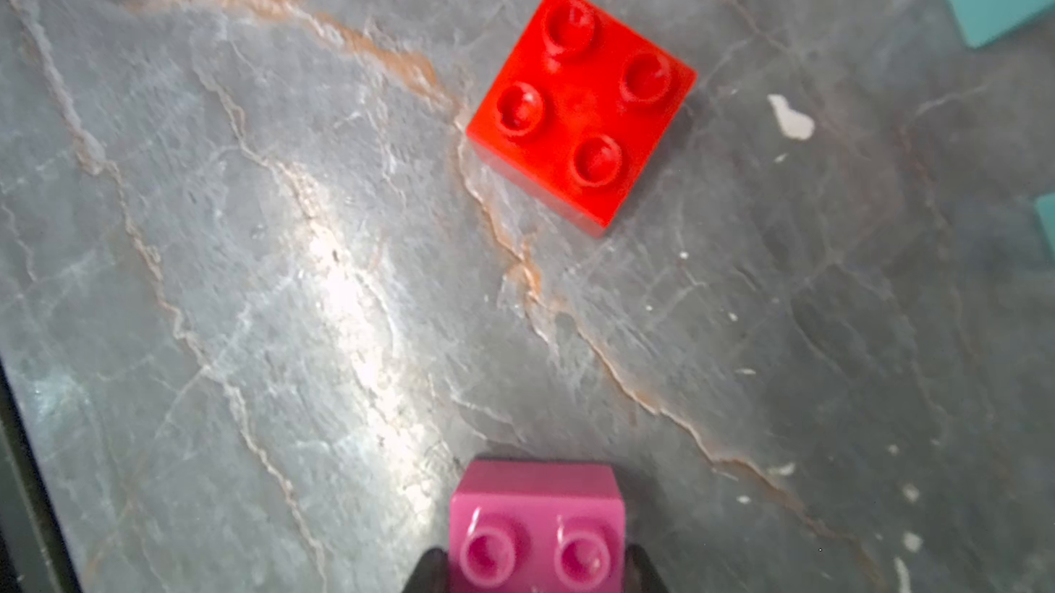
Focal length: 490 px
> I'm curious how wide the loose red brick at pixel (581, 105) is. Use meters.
~0.031 m
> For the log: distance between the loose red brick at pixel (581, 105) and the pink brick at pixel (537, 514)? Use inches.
~2.7 in
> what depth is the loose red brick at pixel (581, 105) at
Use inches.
~3.5 in
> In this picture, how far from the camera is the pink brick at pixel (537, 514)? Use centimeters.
~8.7 cm
